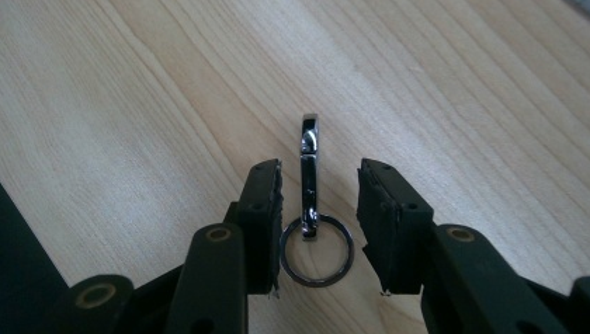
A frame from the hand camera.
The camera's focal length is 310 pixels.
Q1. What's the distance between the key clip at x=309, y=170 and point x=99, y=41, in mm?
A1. About 117 millimeters.

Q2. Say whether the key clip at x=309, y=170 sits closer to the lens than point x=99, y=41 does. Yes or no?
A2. yes

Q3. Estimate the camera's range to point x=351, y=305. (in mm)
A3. The depth is 122 millimeters.

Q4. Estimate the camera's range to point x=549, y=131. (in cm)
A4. Depth: 12.3 centimeters.

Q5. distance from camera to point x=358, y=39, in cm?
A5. I'd say 13.2 centimeters.

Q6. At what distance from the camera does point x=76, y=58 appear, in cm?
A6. Around 14.0 centimeters.

